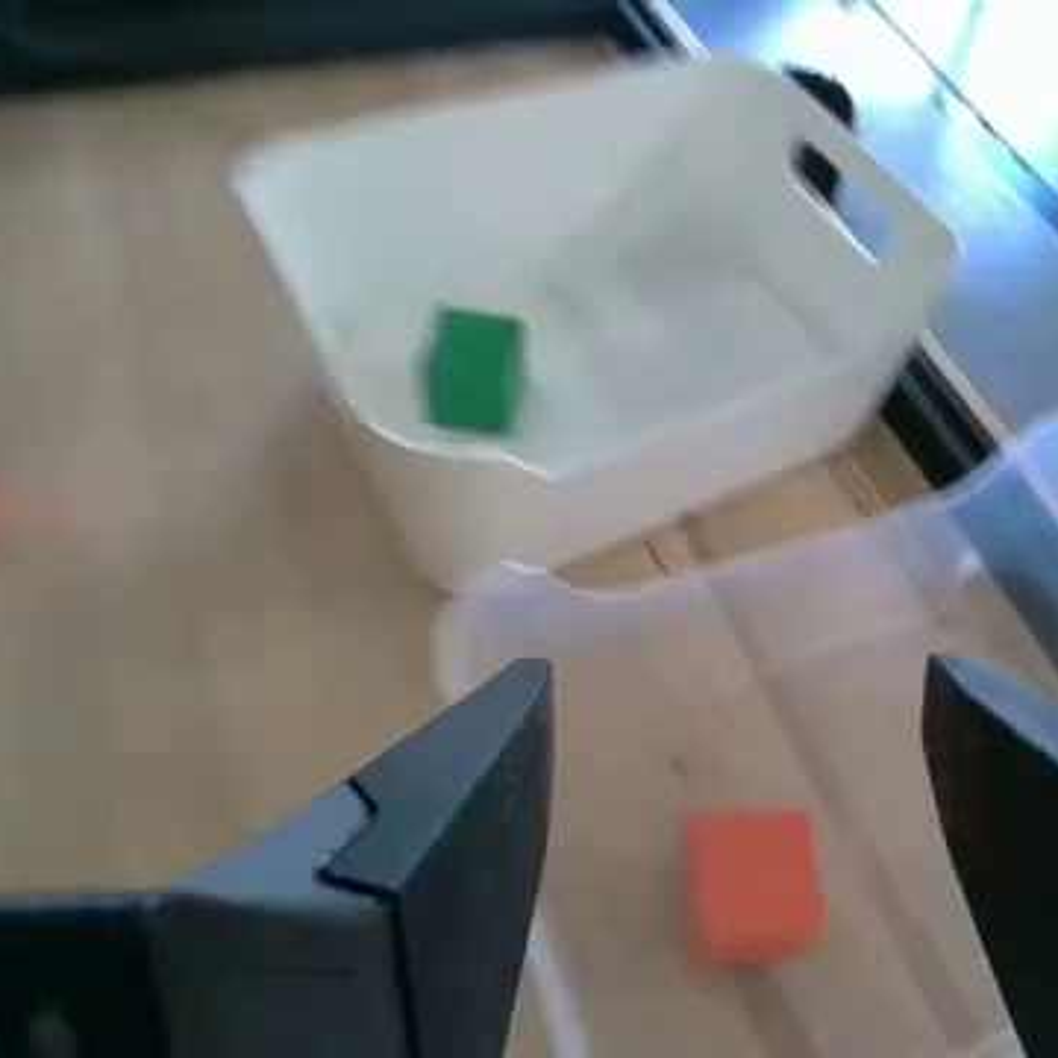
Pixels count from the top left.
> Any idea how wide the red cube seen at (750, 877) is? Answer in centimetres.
Approximately 3.3 centimetres.
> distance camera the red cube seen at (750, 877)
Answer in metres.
0.230 metres, roughly.
